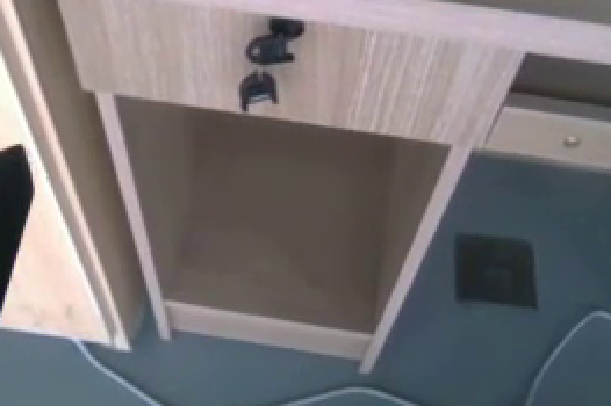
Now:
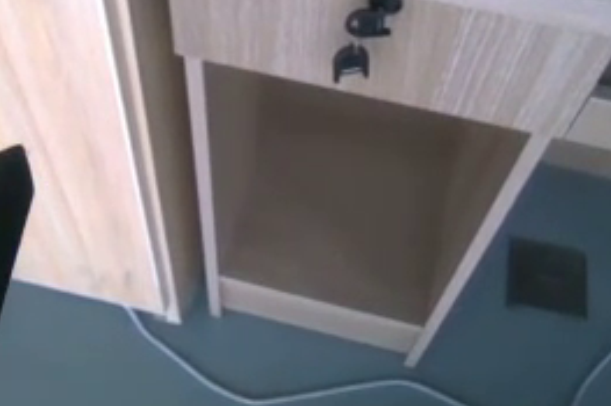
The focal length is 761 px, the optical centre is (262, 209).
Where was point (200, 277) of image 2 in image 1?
[145, 303]
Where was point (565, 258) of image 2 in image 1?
[512, 250]
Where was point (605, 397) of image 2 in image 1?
[559, 386]
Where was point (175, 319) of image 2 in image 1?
[124, 346]
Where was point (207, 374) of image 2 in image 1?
[162, 399]
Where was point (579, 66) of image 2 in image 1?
[488, 78]
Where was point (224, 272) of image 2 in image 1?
[169, 296]
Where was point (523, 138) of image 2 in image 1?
[444, 149]
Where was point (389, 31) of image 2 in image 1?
[292, 56]
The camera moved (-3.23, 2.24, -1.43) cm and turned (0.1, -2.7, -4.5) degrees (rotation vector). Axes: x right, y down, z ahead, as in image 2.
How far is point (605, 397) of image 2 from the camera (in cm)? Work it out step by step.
Same point in image 1: (559, 386)
Lens distortion: small
Corrected for the turn = (559, 386) rotated by (-0.1, 2.7, 4.5) degrees = (586, 415)
Disparity in x = 586 - 605 = -19 px
Pixels from centre = 586 - 262 = 324 px
Depth = (focal length * move right - pixels from centre * move ahead) / disparity = (761 * (-3.23) - 324 * (-1.43)) / (-19) = (-2458.03 - (-463.32)) / (-19) = -1994.71 / (-19) = 105.0 cm
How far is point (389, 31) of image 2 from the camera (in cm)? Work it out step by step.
Same point in image 1: (292, 56)
Lens distortion: small
Corrected for the turn = (292, 56) rotated by (-0.1, 2.7, 4.5) degrees = (340, 61)
Disparity in x = 340 - 389 = -49 px
Pixels from centre = 340 - 262 = 78 px
Depth = (focal length * move right - pixels from centre * move ahead) / disparity = (761 * (-3.23) - 78 * (-1.43)) / (-49) = (-2458.03 - (-111.54)) / (-49) = -2346.49 / (-49) = 47.9 cm
